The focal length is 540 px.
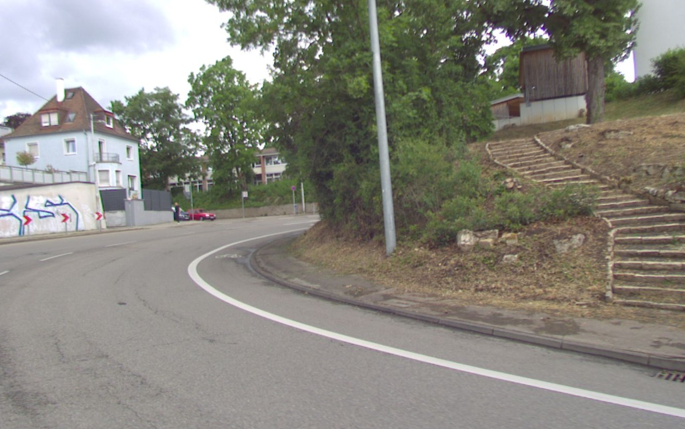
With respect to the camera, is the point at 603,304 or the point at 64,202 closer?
the point at 603,304

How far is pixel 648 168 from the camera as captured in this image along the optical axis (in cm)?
1304

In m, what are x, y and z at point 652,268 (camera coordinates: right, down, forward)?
(5.33, 0.90, 9.43)

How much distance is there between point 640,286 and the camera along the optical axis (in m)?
9.23

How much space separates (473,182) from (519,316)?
206 inches

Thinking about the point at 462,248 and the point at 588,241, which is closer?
the point at 588,241

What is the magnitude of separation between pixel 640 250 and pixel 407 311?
14.7 ft

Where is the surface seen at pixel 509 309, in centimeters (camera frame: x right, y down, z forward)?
(282, 156, 916)

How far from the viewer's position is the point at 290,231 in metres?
35.9

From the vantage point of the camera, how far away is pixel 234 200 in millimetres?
67220

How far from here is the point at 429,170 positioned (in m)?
13.7

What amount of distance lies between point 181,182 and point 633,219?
7348 centimetres

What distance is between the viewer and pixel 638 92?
25.9 meters

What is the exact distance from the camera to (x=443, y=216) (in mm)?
13700

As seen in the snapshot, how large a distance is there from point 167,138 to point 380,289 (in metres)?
64.8

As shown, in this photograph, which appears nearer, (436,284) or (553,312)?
(553,312)

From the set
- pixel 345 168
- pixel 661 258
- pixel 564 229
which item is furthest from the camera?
pixel 345 168

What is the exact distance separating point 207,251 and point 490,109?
13587 millimetres

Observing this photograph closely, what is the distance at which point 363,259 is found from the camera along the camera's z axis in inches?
564

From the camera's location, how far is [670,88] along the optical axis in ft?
80.8

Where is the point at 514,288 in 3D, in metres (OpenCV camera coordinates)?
(3.16, 1.33, 10.03)

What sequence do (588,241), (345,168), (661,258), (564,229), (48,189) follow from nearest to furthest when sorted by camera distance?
(661,258)
(588,241)
(564,229)
(345,168)
(48,189)

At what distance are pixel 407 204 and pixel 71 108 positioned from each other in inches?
1852
